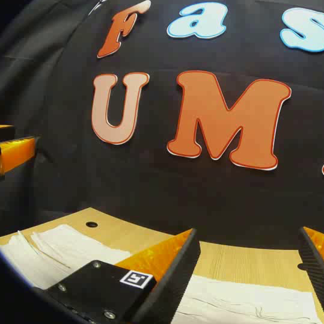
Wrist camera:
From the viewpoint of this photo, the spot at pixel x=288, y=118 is 45.3 centimetres away.
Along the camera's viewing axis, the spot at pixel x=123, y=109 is 67.0 centimetres out.
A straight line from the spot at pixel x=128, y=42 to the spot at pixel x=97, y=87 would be 23.0 centimetres long.
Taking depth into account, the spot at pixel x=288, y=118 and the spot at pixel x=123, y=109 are 55.6 centimetres apart.
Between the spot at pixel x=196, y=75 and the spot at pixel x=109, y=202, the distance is 66.5 centimetres.
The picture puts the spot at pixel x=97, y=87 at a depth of 71.1 centimetres.
